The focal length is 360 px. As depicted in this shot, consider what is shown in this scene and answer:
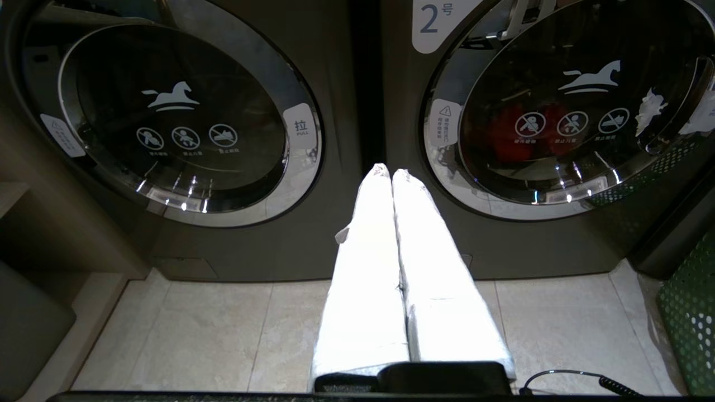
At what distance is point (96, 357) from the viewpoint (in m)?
1.07

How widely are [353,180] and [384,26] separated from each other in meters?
0.35

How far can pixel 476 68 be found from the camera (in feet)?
1.99

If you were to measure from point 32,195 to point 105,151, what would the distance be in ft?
1.04

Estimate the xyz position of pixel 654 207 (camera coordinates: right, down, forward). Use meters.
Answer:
(0.716, 0.009, 0.856)

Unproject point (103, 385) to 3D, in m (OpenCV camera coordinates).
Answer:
(-0.689, 0.500, 1.002)

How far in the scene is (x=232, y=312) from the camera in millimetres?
1126

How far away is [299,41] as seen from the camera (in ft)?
1.95

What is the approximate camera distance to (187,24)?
22.44 inches

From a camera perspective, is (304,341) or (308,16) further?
(304,341)

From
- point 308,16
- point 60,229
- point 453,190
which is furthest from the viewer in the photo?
point 60,229

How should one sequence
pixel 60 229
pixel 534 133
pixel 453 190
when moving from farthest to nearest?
pixel 60 229 → pixel 453 190 → pixel 534 133

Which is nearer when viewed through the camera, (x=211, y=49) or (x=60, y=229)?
(x=211, y=49)

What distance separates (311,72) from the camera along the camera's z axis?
634 mm

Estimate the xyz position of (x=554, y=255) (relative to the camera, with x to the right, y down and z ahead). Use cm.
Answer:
(55.1, 14.0, 99.5)

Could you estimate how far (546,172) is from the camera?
78.6 centimetres

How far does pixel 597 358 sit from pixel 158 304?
1280mm

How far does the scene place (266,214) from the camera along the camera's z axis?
0.90 m

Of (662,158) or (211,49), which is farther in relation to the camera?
(662,158)

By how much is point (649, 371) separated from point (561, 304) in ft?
0.79

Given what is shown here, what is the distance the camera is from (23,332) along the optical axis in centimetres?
96.3

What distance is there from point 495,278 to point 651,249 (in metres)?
0.42

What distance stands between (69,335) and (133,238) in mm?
380
